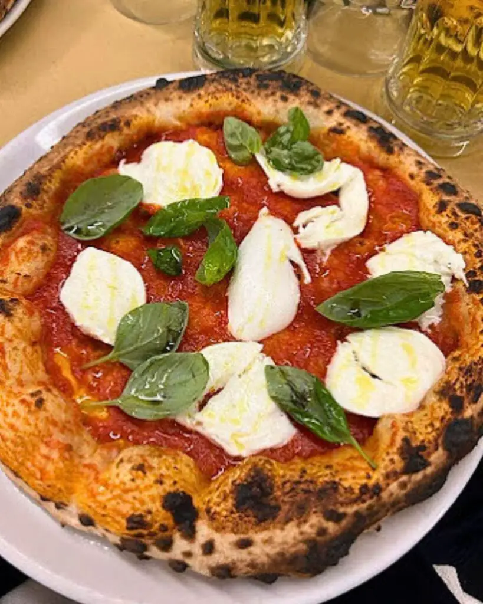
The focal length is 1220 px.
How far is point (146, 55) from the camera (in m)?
1.00
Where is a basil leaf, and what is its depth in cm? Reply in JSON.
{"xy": [384, 299], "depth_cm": 74.0}
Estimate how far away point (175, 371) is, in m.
0.71
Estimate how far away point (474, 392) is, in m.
0.73
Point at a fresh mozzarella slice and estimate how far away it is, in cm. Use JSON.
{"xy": [264, 281], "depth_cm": 75.6}
